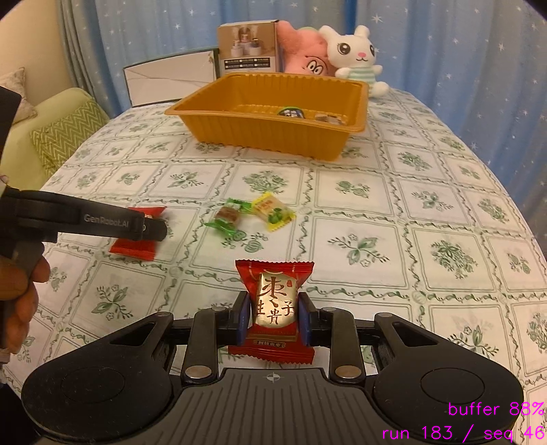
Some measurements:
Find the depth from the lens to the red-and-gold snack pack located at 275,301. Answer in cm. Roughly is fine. 13cm
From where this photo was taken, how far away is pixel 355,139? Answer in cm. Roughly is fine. 35cm
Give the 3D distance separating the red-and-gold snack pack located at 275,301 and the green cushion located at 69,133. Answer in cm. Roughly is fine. 129cm
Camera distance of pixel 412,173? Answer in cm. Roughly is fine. 29cm
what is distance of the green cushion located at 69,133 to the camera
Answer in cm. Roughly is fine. 83cm
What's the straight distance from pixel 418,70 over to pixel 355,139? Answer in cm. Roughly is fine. 52cm
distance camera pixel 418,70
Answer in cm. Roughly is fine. 56cm
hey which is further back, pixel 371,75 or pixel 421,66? pixel 421,66
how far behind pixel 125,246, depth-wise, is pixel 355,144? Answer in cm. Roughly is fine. 13cm
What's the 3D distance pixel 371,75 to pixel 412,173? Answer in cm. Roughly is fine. 31cm
